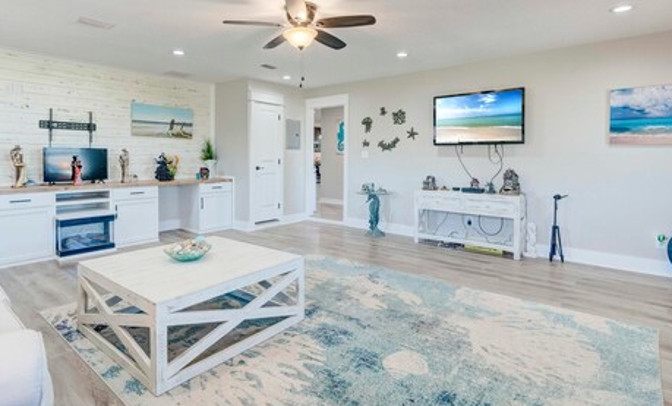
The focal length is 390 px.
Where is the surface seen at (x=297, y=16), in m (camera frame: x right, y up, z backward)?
(-0.30, 1.45, -3.00)

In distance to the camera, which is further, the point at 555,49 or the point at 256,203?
the point at 256,203

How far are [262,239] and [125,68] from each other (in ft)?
10.2

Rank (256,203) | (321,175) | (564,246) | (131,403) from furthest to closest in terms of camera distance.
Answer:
1. (321,175)
2. (256,203)
3. (564,246)
4. (131,403)

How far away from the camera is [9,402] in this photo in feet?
3.68

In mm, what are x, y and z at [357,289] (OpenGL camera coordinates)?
(188, -762, -3522)

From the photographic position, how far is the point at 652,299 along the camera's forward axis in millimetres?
3442

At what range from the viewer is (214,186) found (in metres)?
6.14

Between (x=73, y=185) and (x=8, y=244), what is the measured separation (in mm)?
941

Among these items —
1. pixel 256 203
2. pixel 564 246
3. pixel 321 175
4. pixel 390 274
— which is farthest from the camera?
pixel 321 175

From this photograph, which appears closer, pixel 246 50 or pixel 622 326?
pixel 622 326

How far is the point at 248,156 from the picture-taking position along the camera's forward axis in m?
6.16

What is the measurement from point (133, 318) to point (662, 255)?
490 cm

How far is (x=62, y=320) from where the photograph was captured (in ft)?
9.27

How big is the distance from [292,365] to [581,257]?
3.86 meters

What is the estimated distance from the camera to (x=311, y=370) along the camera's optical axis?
88.3 inches

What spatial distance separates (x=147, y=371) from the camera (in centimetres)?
206

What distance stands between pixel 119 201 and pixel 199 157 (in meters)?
1.79

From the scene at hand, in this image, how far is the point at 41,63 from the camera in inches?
184

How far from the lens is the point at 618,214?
172 inches

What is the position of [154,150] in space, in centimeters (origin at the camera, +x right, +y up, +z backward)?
(-280, 82, -593)

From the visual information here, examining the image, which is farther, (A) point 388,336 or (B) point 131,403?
(A) point 388,336

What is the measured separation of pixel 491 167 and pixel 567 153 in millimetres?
876
